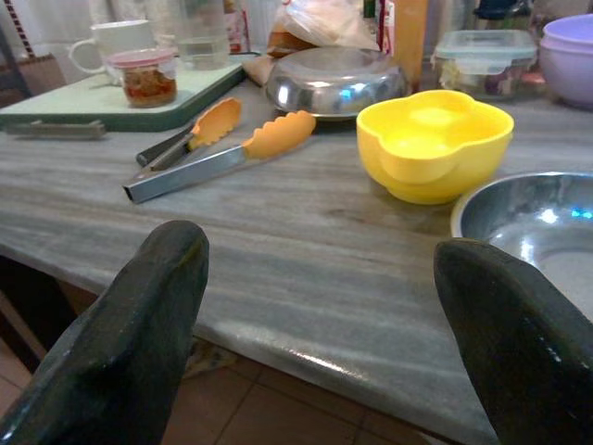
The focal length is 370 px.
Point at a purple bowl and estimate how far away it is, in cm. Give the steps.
Position in the image: (567, 69)
Endpoints: (566, 49), (566, 101)
Apparent span = 101 - 49 = 52 px
Real span: about 6.0 cm
Depth = focal length * real span / apparent span = 370 * 6.0 / 52 = 42.7 cm
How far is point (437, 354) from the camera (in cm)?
17.8
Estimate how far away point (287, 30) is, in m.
0.51
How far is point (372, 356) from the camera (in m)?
0.18
